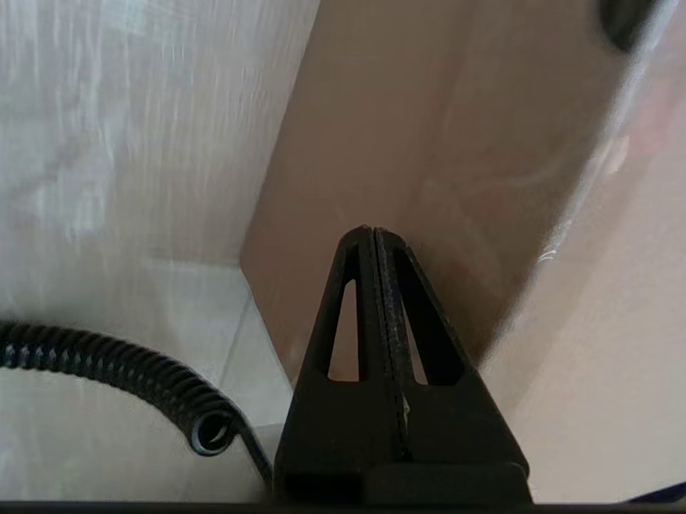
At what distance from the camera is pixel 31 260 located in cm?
24.2

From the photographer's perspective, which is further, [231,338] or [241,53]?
[231,338]

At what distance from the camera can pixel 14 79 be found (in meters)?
0.202

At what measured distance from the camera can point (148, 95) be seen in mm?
232

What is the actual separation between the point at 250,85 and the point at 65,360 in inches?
7.18

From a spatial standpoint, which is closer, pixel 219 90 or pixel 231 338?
pixel 219 90

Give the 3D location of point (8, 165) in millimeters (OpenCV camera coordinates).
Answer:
(-160, -44, 217)

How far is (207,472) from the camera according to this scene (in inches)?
14.79

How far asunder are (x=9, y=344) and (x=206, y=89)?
17.0 centimetres

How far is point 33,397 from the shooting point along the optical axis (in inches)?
11.04

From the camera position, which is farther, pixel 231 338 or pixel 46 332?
pixel 231 338

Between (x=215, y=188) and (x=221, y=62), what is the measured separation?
71mm

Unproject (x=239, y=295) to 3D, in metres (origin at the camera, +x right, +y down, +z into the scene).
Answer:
(-0.073, 0.027, 0.322)

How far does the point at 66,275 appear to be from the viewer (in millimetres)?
255

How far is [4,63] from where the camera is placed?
0.647 ft

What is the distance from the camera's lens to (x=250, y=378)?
0.361 m

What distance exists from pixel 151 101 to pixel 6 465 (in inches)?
9.97

